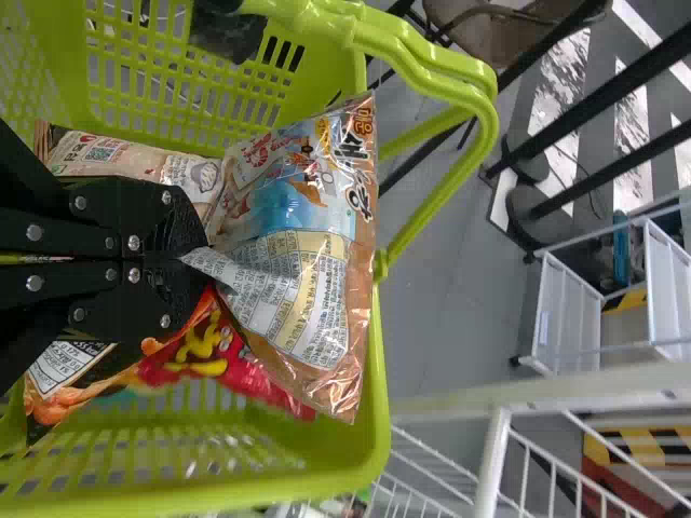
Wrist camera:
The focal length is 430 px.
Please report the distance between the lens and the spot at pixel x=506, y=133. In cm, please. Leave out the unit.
216.9
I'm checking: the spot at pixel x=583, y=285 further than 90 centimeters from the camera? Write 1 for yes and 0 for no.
1
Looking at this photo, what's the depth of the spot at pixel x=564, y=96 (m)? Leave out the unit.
2.706
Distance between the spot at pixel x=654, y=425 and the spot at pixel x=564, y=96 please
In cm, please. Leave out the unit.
207.6
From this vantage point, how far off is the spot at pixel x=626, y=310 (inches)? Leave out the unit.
70.4
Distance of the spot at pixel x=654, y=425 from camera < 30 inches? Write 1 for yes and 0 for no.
0
